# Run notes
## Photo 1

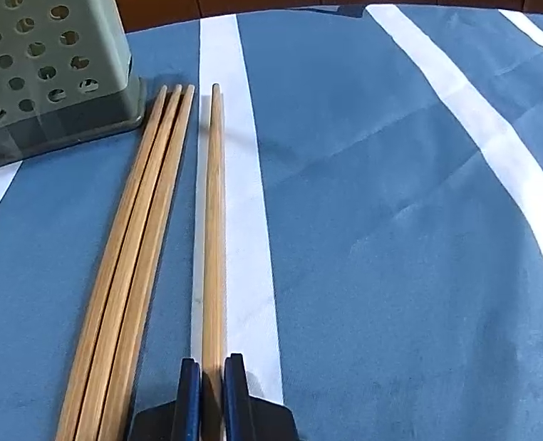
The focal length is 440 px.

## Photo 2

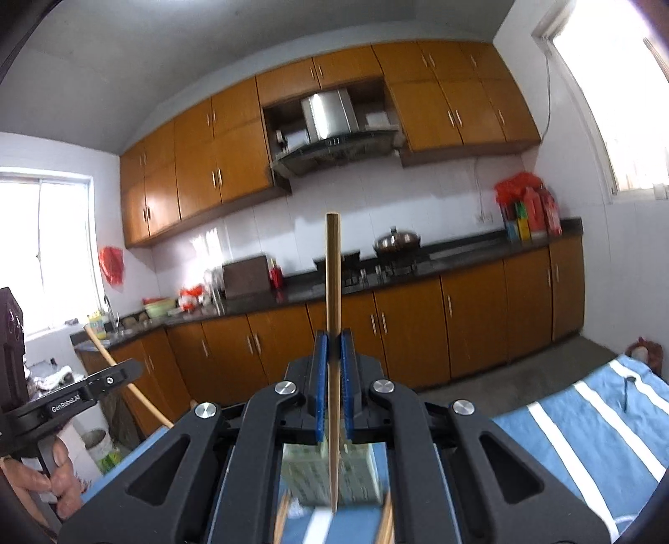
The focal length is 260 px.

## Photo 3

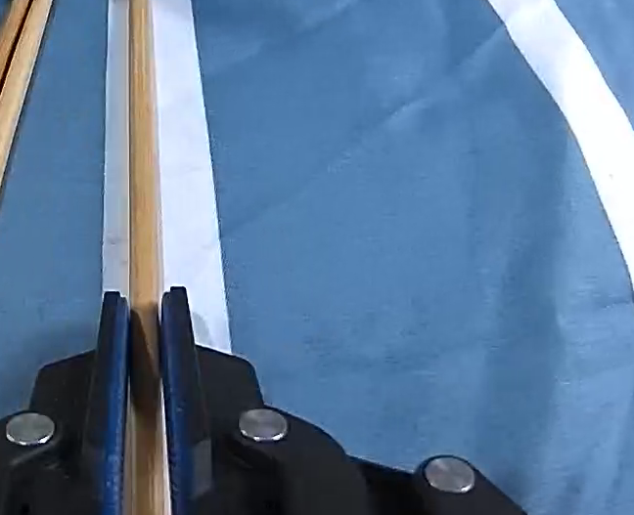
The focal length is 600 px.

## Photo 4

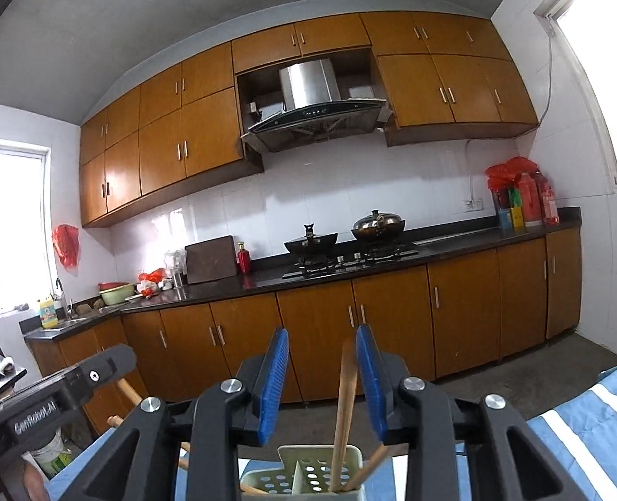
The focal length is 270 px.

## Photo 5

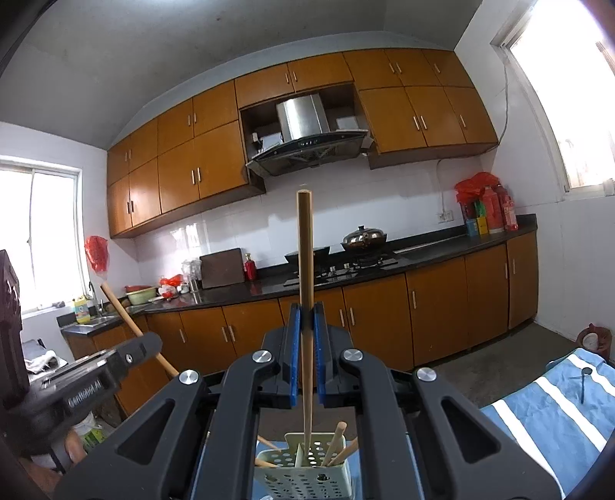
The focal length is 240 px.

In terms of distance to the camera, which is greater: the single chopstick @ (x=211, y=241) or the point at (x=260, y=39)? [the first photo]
point at (x=260, y=39)
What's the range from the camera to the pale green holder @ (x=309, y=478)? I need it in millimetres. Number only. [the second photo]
257
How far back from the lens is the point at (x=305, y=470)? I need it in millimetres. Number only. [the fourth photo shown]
212
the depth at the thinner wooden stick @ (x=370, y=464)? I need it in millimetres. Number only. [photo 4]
134
